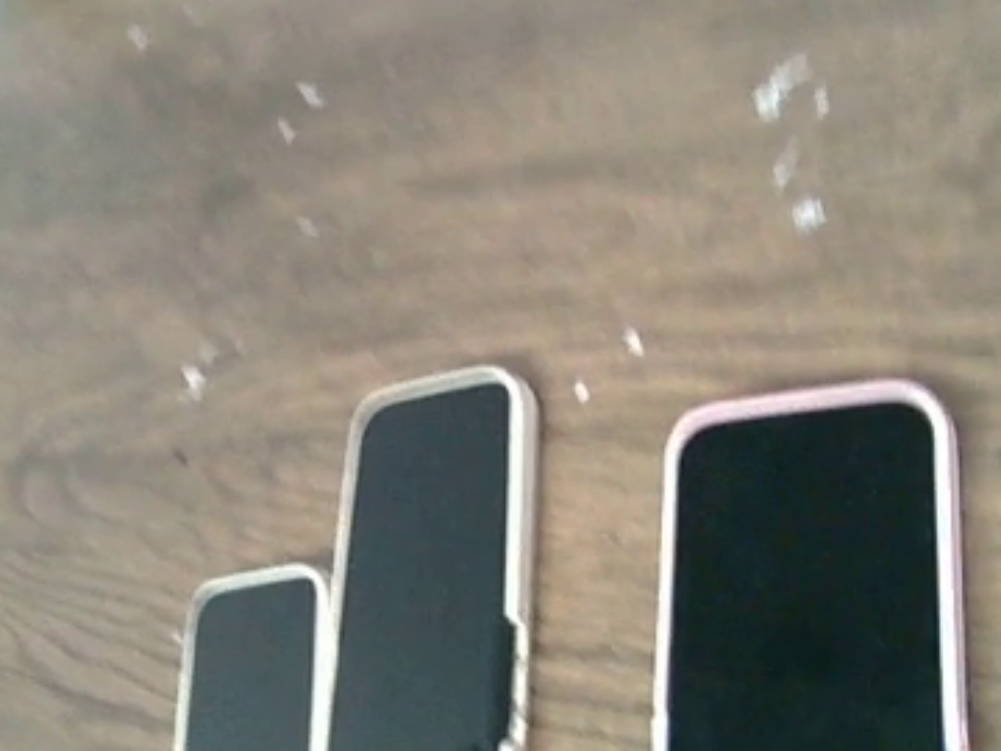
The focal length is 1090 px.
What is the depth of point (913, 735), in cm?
24.7
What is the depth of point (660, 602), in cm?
29.8
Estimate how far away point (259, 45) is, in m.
0.53
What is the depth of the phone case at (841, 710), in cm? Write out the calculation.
True size ~ 7.8 cm
Edge pixels: (655, 708), (966, 713)
Size in pixels = sqrt((966 - 655)**2 + (713 - 708)**2) = 311 px
Distance from the camera = focal length * true size / size in pixels = 1090 * 7.8 / 311 = 27.3 cm
